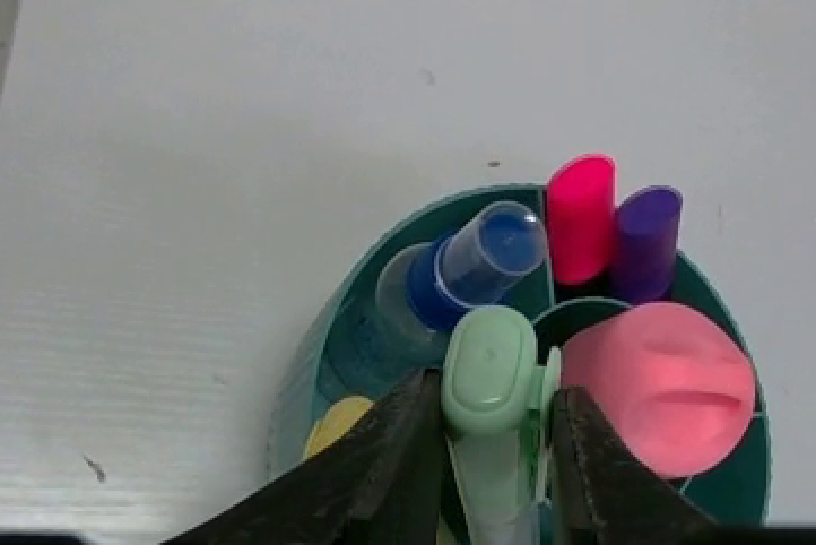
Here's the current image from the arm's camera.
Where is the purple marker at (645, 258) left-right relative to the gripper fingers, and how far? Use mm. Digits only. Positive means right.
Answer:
+40
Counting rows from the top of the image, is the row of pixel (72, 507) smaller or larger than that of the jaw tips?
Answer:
larger
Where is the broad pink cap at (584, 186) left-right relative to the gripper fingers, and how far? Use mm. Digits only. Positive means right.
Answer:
+20
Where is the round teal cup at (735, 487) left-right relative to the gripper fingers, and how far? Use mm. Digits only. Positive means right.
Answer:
+72
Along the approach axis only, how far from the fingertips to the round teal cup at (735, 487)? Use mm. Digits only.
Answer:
54
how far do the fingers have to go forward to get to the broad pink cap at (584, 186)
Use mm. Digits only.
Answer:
108
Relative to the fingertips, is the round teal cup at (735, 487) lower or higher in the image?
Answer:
lower
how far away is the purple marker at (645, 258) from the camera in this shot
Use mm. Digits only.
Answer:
268
